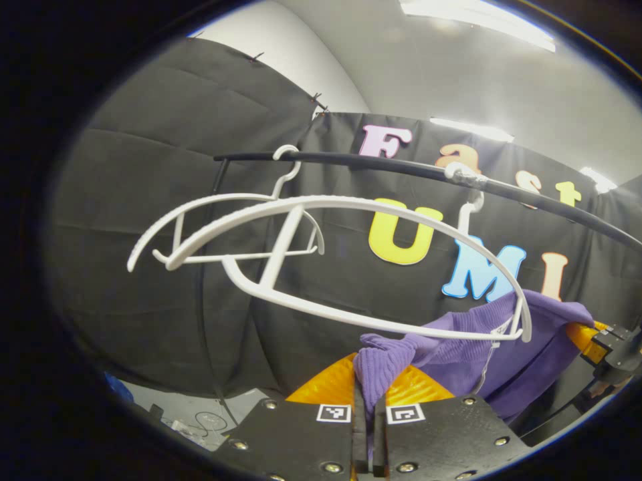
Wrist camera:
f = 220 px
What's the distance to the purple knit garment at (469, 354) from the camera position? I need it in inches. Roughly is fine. 6 inches.
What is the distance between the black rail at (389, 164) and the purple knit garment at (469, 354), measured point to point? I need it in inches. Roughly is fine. 10 inches.
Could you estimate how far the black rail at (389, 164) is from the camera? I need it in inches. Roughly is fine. 9 inches.
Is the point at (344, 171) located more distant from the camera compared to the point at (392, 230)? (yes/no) Yes.
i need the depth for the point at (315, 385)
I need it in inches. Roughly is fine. 3 inches.
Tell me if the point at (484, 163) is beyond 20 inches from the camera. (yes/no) Yes.
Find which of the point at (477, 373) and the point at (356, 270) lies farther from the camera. The point at (356, 270).
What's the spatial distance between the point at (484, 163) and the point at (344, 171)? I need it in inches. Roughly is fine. 31 inches.
